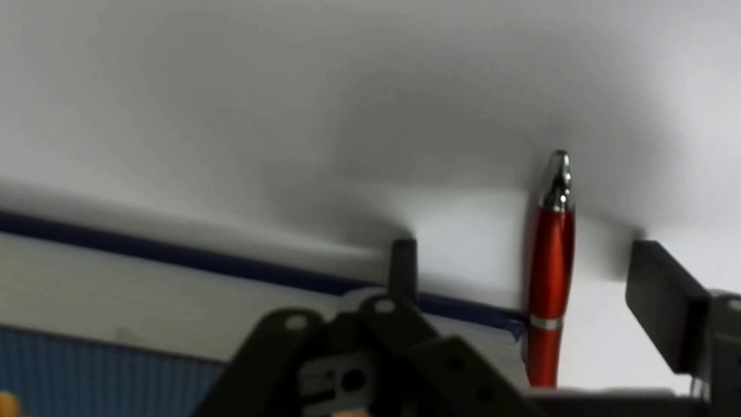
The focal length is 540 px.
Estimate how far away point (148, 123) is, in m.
0.14
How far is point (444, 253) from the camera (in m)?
0.17
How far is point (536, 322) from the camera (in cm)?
16.9
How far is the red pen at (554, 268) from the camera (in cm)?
15.4
